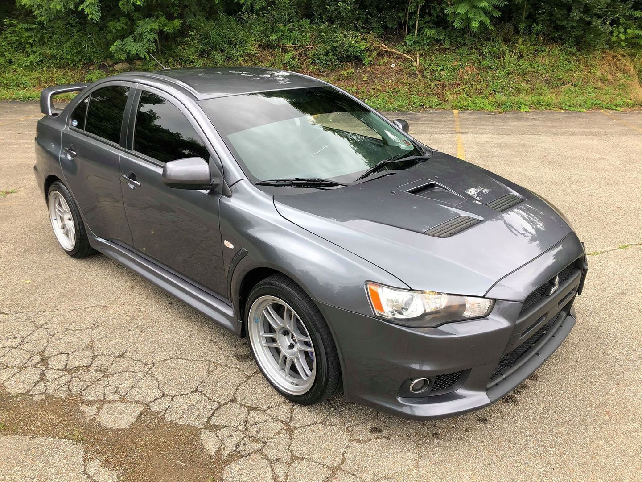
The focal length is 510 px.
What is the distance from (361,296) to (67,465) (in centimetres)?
168

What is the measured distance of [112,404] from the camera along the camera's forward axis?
9.57 ft

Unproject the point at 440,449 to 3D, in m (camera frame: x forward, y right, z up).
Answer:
(2.58, 0.61, -1.06)

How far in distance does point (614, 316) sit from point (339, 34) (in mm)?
12651

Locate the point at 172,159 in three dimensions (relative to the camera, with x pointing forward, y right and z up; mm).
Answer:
(3373, -987, 539)

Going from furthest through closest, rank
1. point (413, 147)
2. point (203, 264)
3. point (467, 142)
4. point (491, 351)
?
point (467, 142)
point (413, 147)
point (203, 264)
point (491, 351)

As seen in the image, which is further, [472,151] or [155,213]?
[472,151]

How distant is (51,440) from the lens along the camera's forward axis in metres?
2.66

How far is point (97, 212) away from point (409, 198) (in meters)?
2.62

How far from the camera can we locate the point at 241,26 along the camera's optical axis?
50.8 feet

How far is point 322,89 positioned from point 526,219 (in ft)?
6.35

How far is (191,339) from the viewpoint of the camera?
139 inches

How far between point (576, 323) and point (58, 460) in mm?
3324

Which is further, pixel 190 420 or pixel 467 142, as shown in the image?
pixel 467 142

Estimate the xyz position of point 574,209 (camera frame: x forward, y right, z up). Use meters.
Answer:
(5.59, 2.80, 0.35)

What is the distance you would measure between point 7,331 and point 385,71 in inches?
475

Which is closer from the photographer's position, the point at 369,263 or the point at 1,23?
the point at 369,263

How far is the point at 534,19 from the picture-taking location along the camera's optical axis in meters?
14.1

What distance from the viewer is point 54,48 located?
50.3ft

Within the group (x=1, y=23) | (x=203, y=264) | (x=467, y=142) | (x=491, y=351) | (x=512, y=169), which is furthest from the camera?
(x=1, y=23)

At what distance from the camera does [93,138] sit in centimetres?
409

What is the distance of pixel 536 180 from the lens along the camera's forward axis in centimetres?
654

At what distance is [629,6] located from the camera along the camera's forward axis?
12.9m
